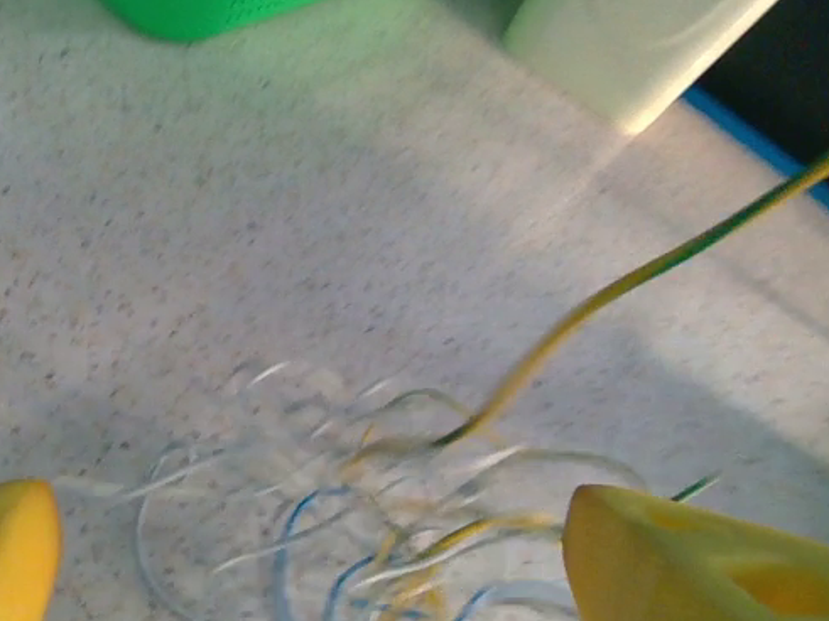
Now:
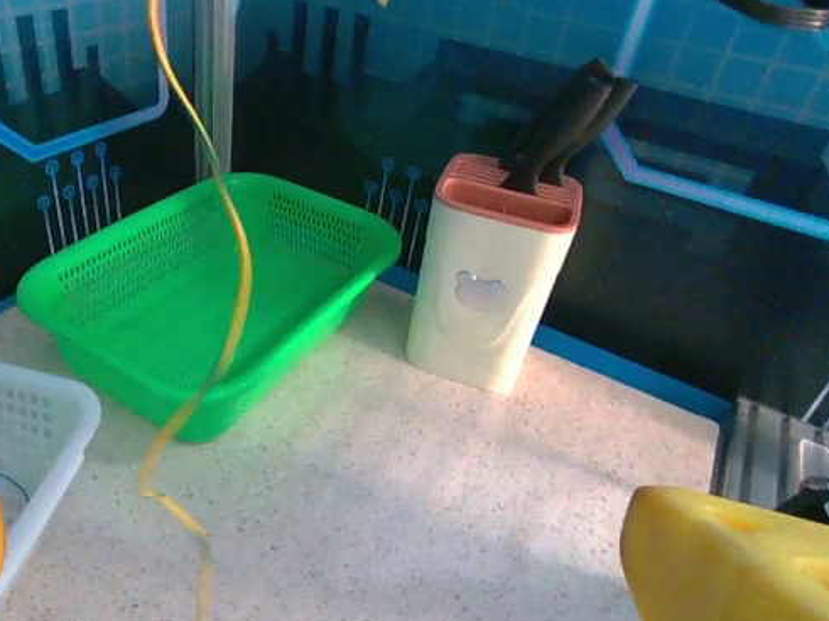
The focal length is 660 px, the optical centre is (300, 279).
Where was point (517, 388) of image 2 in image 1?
[649, 136]
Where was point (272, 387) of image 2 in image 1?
[299, 7]
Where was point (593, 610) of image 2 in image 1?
[734, 457]
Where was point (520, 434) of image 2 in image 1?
[650, 192]
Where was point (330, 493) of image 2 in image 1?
[361, 177]
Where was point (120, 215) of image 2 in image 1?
out of view
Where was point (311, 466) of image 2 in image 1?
[338, 131]
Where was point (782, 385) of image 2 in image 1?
out of view
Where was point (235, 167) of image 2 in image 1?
out of view
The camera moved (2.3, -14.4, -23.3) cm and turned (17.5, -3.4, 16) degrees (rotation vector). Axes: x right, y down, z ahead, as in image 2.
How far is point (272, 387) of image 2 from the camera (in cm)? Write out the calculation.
Match in image 1: (299, 7)
Lens distortion: small
With the camera's turn undone = (299, 7) rotated by (-17.5, 3.4, -16) degrees = (294, 225)
Shift in y = 225 - 387 = -162 px
Pixels from centre = 225 - 279 = -54 px
Depth = (focal length × move down - pixels from centre × move ahead) / shift = (660 × (-14.4) - (-54) × (-23.3)) / (-162) = (-9504 - 1258.2) / (-162) = -10762.2 / (-162) = 66.4 cm
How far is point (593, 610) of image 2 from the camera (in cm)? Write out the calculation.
Match in image 1: (734, 457)
Lens distortion: small
With the camera's turn undone = (734, 457) rotated by (-17.5, 3.4, -16) degrees = (915, 549)
Shift in x = 915 - 593 = 322 px
Pixels from centre = 915 - 300 = 615 px
Depth = (focal length × move right - pixels from centre × move ahead) / shift = (660 × 2.3 - 615 × (-23.3)) / 322 = (1518 - (-14329.5)) / 322 = 15847.5 / 322 = 49.2 cm
